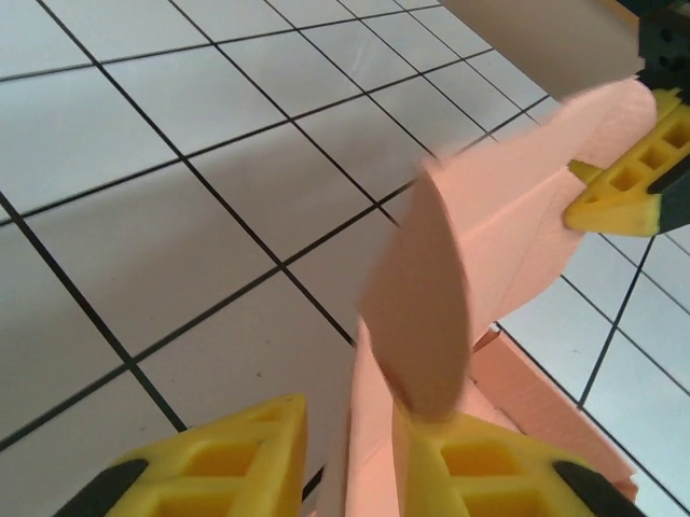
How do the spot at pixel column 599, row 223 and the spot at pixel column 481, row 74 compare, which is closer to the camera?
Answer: the spot at pixel column 599, row 223
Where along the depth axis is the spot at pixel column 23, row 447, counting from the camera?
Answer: around 17.1 cm
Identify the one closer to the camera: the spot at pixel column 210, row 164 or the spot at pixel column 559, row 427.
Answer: the spot at pixel column 559, row 427
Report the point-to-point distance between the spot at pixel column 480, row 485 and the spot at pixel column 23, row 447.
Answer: around 19.1 cm
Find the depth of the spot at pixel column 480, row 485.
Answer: around 5.9 cm
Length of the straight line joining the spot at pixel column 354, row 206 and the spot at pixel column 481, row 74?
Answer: around 32.5 cm
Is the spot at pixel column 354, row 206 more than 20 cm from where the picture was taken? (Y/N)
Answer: Y
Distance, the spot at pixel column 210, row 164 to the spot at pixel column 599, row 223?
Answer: around 23.3 cm
